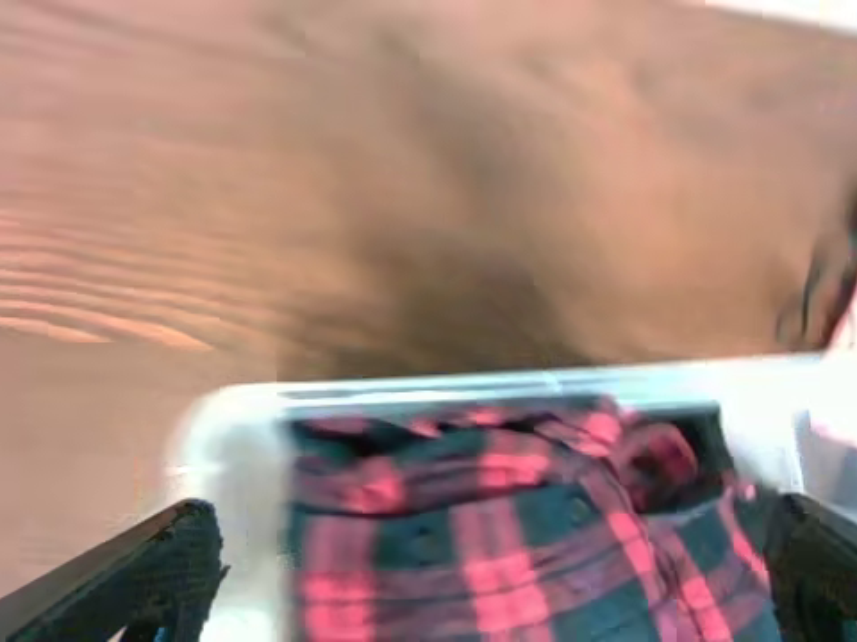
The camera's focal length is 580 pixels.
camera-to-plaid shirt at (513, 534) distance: 251 mm
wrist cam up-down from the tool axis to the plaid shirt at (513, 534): down: 121 mm
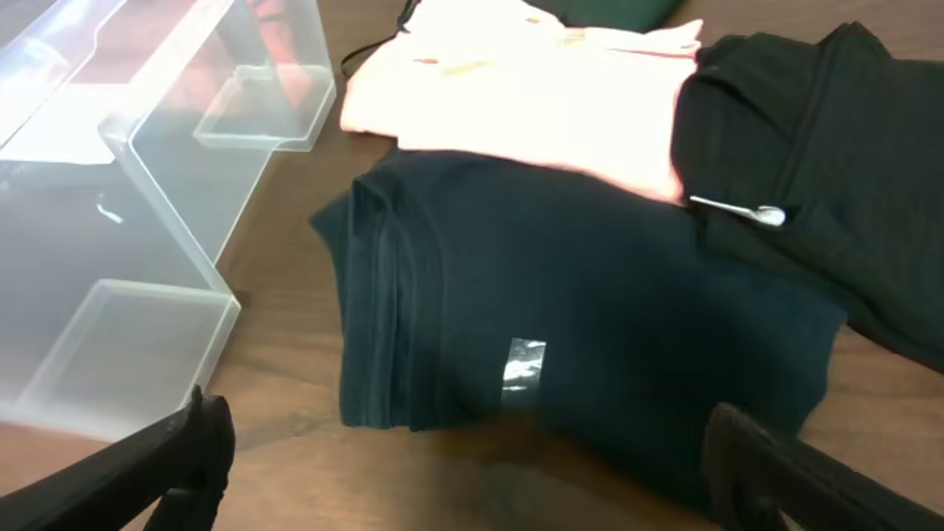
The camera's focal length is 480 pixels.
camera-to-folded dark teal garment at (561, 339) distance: 167 mm
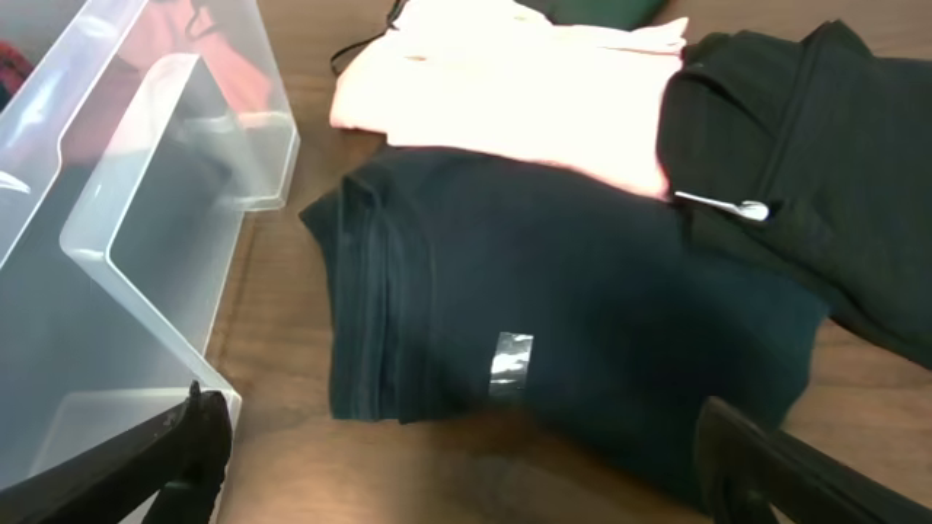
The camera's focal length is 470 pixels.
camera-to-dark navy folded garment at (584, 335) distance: 166 mm
